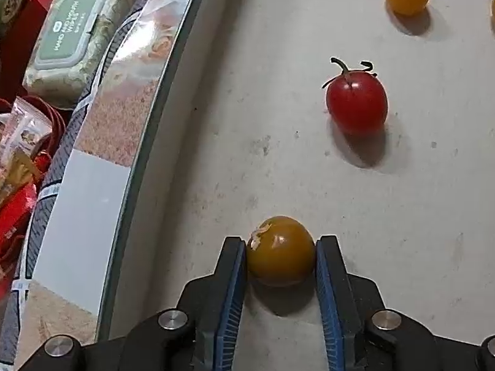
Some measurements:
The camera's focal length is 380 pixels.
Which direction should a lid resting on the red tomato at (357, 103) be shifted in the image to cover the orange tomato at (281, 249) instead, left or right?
Left

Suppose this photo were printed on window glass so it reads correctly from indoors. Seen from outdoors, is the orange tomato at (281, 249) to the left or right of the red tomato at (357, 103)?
Right

